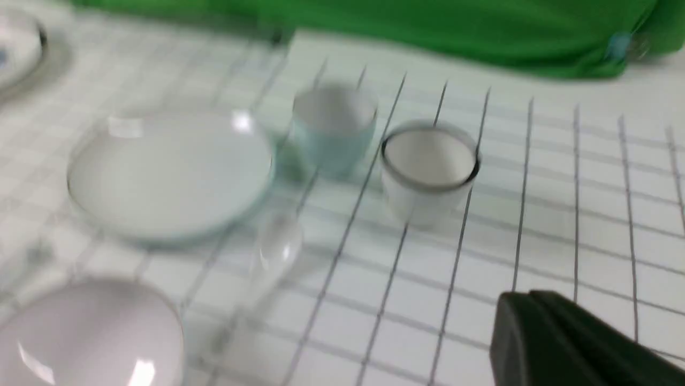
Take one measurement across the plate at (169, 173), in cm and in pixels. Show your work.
Actual span ≈ 17.4 cm
Opposite edges: (67, 176), (273, 176)
Span in pixels = 273 − 67 = 206 px
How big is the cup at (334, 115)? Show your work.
Actual span ≈ 8.6 cm
Opposite edges: (323, 175), (340, 83)
Span in pixels = √((340 − 323)² + (175 − 83)²) = 94 px
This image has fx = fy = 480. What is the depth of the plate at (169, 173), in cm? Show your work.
Distance = focal length × actual span ÷ span in pixels = 480 × 17.4 ÷ 206 = 40.5 cm
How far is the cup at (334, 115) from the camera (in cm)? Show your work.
Distance = focal length × actual span ÷ span in pixels = 480 × 8.6 ÷ 94 = 43.9 cm
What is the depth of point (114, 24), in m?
0.60
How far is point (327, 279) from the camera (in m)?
0.39
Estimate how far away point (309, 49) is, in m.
0.59
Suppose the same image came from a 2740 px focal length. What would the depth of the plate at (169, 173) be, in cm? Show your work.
Distance = focal length × actual span ÷ span in pixels = 2740 × 17.4 ÷ 206 = 231.4 cm
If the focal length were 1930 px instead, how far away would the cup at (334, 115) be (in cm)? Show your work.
Distance = focal length × actual span ÷ span in pixels = 1930 × 8.6 ÷ 94 = 176.6 cm
